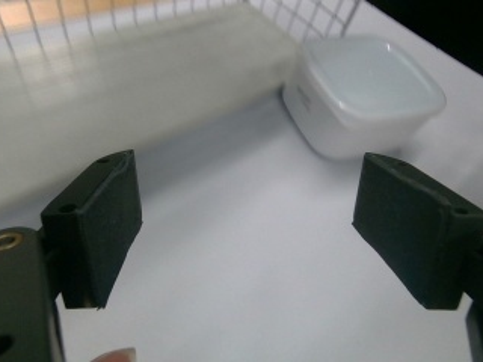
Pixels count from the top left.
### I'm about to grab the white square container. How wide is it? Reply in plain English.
13.5 cm, roughly.

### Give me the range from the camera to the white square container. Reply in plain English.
The white square container sits about 27.5 cm away.

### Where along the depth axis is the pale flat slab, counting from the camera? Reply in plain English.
29.4 cm from the camera.

